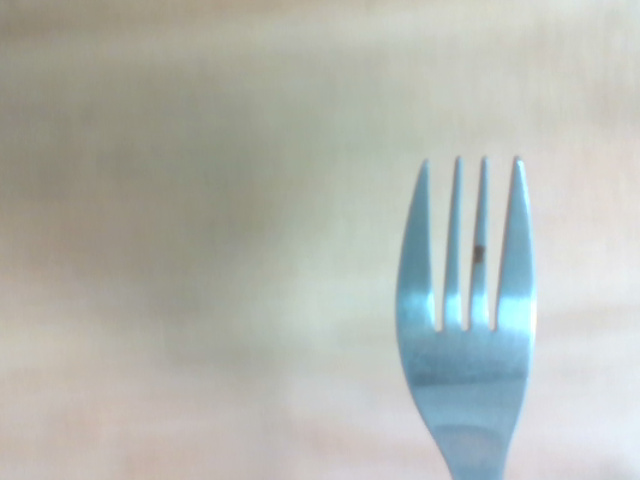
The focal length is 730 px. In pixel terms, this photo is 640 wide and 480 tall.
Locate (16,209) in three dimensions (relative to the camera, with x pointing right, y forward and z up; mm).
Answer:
(-102, 246, 10)

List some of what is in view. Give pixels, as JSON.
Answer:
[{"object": "fork", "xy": [467, 377]}]

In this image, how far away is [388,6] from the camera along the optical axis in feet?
0.809

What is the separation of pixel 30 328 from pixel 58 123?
0.070 metres

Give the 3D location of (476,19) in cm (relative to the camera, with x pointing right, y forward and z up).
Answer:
(5.3, 24.7, 7.5)

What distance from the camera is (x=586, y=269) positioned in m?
0.251

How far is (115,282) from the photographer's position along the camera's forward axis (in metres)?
0.248

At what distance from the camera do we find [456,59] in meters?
0.247

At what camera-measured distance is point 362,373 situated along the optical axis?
0.824 ft

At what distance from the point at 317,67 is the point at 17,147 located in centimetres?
10.5

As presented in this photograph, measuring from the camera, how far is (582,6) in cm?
24.8

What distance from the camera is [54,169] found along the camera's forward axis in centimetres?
24.6

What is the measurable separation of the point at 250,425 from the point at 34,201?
10.6 centimetres

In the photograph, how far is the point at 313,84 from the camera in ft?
0.810

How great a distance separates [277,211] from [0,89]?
0.333 feet
